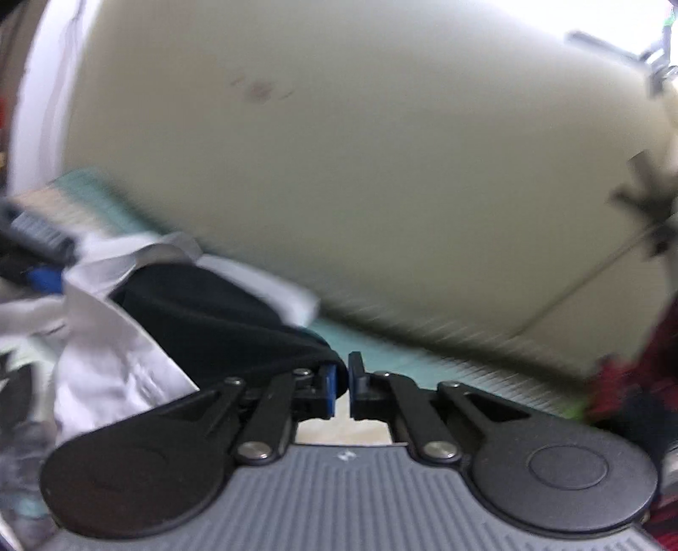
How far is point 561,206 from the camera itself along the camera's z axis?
0.877 ft

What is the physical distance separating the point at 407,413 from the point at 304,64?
346 millimetres

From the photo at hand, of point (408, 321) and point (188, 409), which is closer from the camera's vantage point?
point (188, 409)

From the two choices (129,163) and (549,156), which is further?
(129,163)

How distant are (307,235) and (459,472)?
317 millimetres

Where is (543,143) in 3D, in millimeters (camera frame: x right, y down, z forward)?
(200, -147, 254)

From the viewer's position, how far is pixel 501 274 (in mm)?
307

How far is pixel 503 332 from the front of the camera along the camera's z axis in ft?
1.06

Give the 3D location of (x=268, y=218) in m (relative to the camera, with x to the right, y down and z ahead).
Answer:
(-0.093, -0.080, 0.354)

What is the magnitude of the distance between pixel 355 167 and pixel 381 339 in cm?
18.0

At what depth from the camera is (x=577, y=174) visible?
9.96 inches

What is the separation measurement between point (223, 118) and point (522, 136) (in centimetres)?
34.0

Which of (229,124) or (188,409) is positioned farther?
(229,124)

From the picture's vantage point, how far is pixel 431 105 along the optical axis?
26.9cm

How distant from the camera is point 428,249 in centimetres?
31.9

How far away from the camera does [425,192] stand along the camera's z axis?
11.86 inches

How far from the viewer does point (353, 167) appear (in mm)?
310
